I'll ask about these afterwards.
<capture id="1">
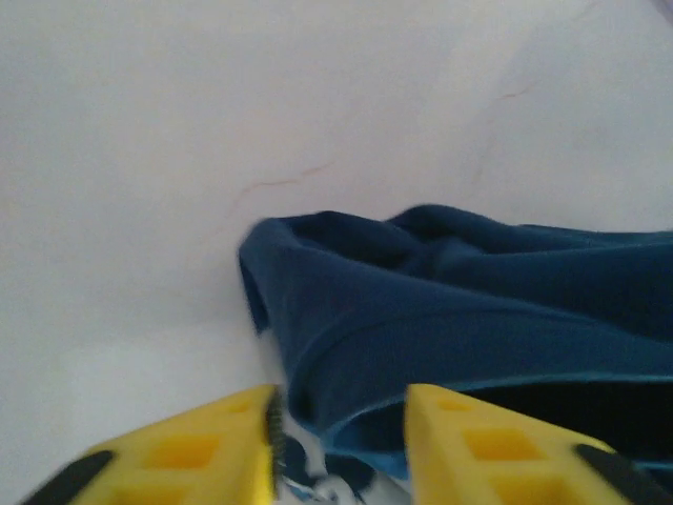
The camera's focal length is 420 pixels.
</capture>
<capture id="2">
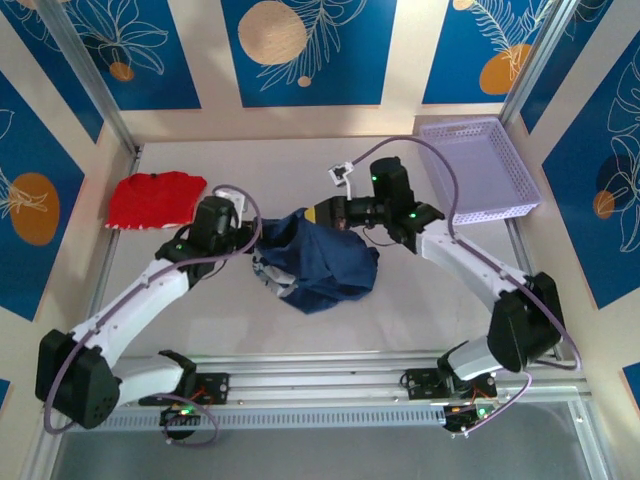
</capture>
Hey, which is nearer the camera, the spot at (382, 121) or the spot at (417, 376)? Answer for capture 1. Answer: the spot at (417, 376)
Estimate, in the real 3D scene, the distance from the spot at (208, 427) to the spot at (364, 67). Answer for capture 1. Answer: 34.9 centimeters
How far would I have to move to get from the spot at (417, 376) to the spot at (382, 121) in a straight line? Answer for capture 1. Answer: 26.4 centimeters
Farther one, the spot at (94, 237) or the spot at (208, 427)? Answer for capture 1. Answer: the spot at (94, 237)
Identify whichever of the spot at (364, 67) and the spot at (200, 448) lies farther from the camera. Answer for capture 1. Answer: the spot at (364, 67)
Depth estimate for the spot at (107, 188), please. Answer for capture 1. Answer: 28.2 centimeters
